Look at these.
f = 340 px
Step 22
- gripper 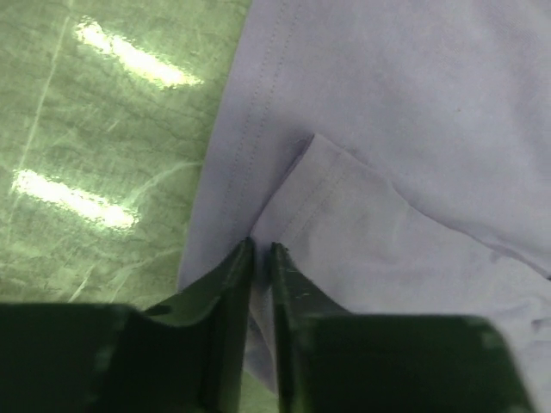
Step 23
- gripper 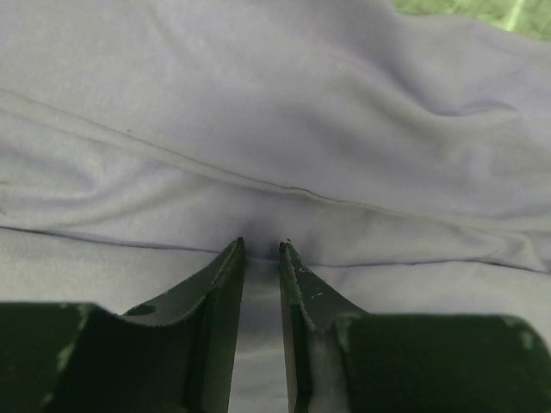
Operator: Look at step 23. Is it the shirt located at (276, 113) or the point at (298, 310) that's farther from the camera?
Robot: shirt located at (276, 113)
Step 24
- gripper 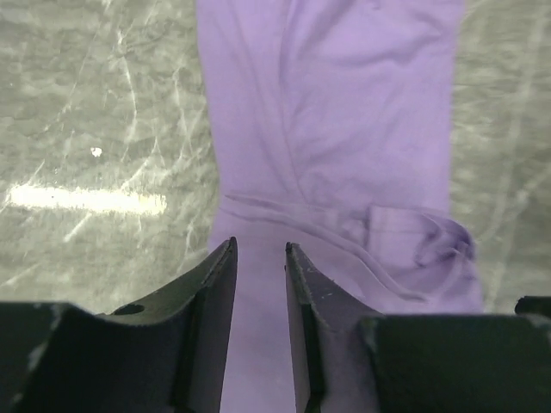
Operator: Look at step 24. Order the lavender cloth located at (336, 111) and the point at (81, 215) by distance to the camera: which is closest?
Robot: point at (81, 215)
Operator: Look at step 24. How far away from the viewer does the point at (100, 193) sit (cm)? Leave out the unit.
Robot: 24.1
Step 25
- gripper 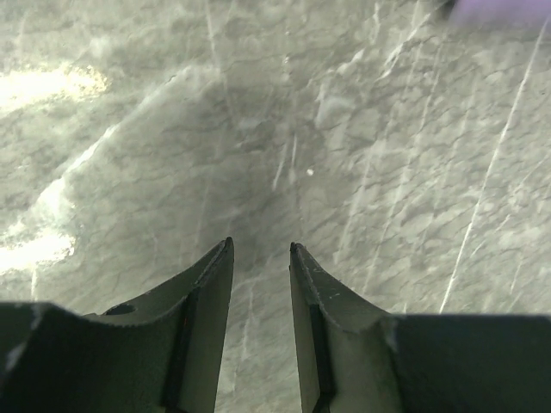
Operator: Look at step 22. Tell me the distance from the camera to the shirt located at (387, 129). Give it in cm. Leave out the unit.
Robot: 15.8
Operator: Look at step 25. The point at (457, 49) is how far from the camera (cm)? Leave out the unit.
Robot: 19.9
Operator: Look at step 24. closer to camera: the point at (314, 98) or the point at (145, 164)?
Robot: point at (145, 164)
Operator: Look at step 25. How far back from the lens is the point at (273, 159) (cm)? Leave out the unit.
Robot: 17.3
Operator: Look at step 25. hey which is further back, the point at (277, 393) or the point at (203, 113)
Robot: point at (277, 393)
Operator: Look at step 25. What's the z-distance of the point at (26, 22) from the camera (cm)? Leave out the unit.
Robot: 12.4
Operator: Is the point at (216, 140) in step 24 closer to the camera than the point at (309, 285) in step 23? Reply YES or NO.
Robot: NO
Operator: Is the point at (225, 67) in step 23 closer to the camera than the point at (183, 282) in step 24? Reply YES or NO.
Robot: NO
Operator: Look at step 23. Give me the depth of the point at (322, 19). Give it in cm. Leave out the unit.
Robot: 13.7
